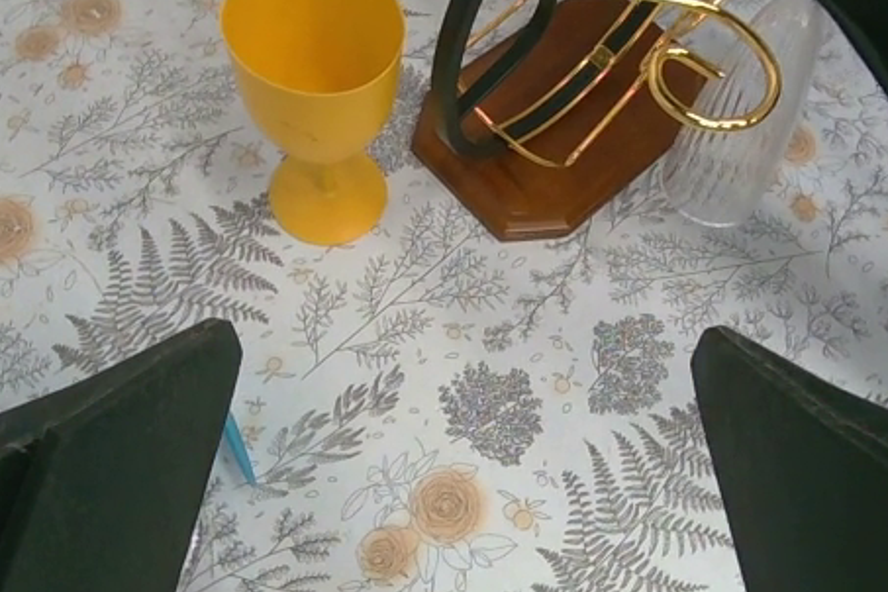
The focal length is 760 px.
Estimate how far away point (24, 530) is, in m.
0.081
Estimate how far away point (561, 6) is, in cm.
57.4
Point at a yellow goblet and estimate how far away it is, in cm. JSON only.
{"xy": [310, 22], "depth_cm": 38.7}
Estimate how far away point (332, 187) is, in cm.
48.8
